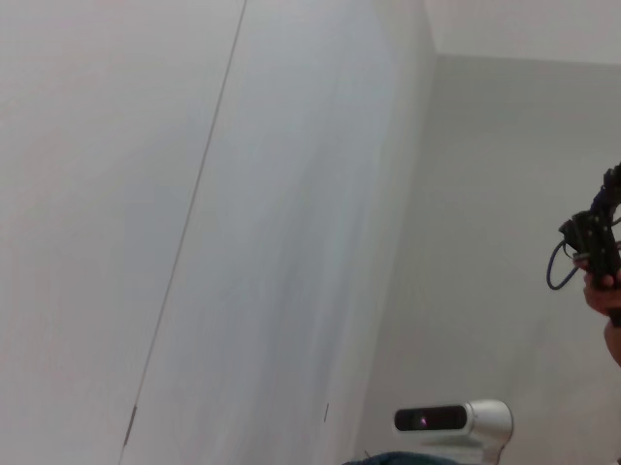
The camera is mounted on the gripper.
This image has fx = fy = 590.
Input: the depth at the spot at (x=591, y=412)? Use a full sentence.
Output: Seen from the camera, the spot at (x=591, y=412) lies at a depth of 142 cm.
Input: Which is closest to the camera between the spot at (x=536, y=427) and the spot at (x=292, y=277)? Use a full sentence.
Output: Comparing the spot at (x=536, y=427) with the spot at (x=292, y=277), the nearer to the camera is the spot at (x=292, y=277).
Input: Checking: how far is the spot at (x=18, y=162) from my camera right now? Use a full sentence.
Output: The camera is separated from the spot at (x=18, y=162) by 46 cm.
